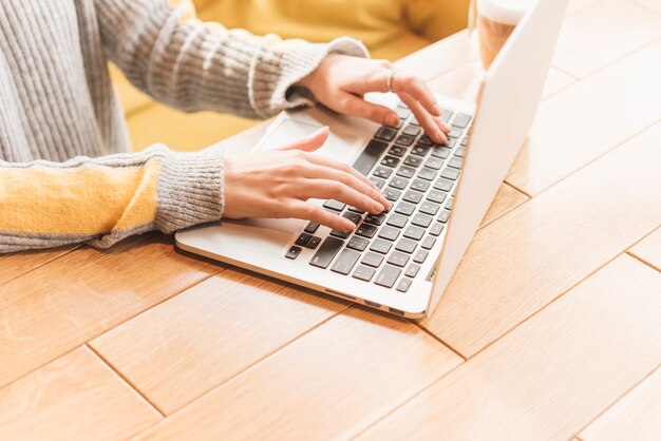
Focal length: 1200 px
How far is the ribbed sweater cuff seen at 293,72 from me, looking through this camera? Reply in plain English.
Close to 120.4 centimeters.
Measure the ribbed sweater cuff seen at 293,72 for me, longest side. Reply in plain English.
Estimated 12.2 centimeters.
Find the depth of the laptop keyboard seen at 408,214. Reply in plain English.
It's 105.0 centimeters away.
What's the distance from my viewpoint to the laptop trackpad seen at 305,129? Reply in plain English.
Looks like 116.9 centimeters.
